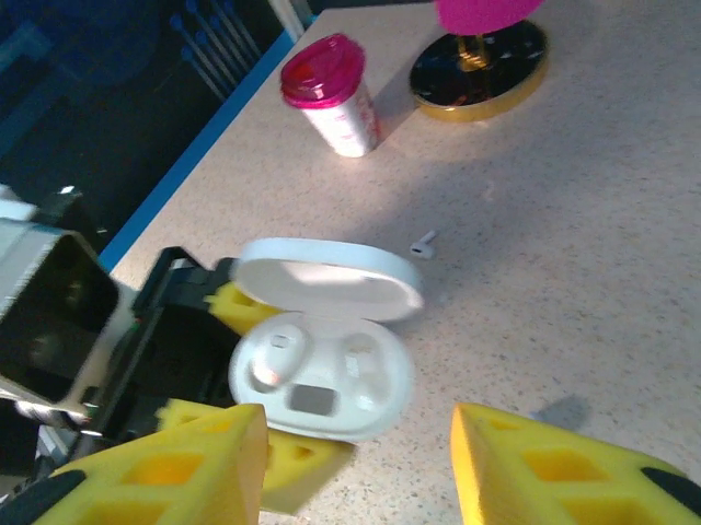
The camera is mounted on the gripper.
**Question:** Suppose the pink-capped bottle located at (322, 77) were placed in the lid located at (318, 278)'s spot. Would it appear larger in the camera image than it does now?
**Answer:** yes

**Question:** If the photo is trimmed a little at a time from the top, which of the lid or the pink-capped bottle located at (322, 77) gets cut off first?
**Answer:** the pink-capped bottle

